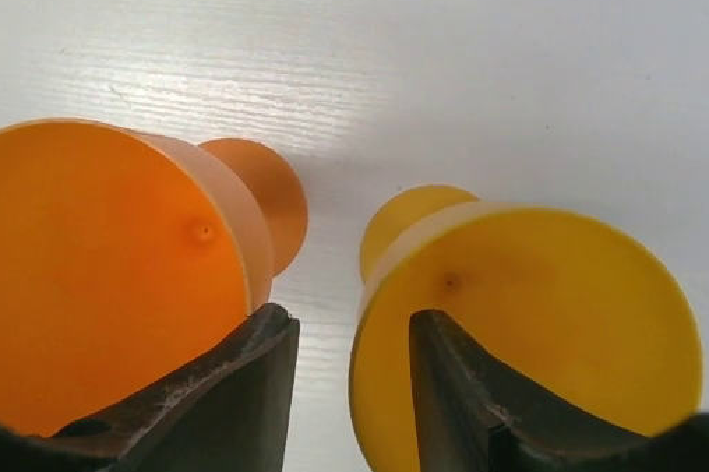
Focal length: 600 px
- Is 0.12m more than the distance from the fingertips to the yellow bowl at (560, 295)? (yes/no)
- Yes.
